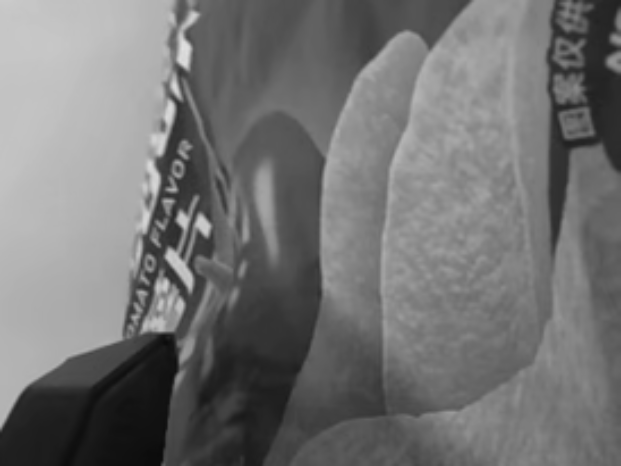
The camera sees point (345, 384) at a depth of 0.083 m.
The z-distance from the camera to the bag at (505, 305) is 0.070 m.
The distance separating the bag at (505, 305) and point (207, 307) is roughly 0.052 m.
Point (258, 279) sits 0.101 m from the camera.
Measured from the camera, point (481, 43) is 0.074 m away.
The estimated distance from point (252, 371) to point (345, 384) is 0.017 m.
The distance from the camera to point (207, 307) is 0.113 m.
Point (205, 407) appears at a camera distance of 0.104 m.
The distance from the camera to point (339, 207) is 0.089 m.
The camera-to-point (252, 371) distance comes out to 0.097 m.
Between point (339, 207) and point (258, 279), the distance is 0.017 m.
